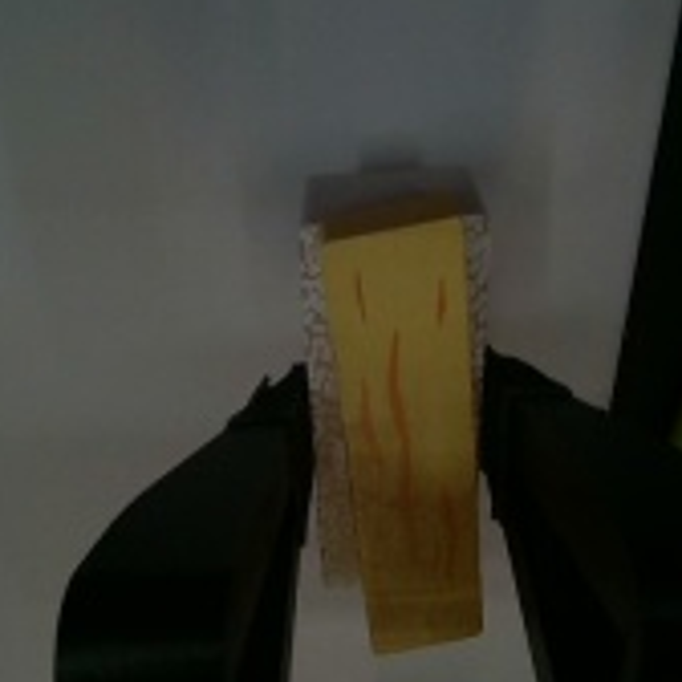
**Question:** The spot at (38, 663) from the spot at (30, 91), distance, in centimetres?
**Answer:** 14.9 centimetres.

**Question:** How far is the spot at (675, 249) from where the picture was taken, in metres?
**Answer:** 0.164 metres.

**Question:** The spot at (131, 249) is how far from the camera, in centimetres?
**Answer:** 16.5 centimetres.

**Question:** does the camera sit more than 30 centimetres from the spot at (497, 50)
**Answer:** No.

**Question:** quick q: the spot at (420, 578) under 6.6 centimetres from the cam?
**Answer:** No.

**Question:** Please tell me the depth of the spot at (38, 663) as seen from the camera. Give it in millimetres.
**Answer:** 223 millimetres.

